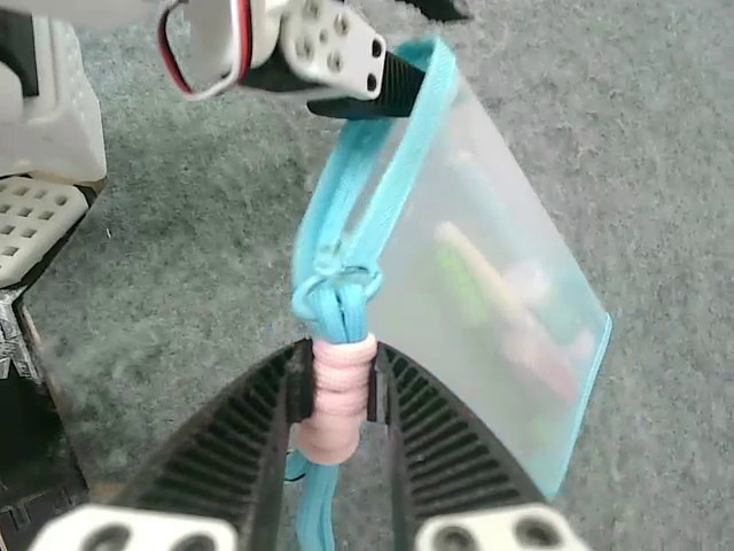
[INFO] deeper object, the point at (159, 301) vs the point at (391, 379): point at (159, 301)
[INFO] farther item, the point at (396, 413) vs the point at (212, 357): point at (212, 357)
[INFO] camera range to the point at (348, 386) (centimeters): 13
[INFO] range the point at (159, 301) to the point at (348, 386) (centimeters): 17
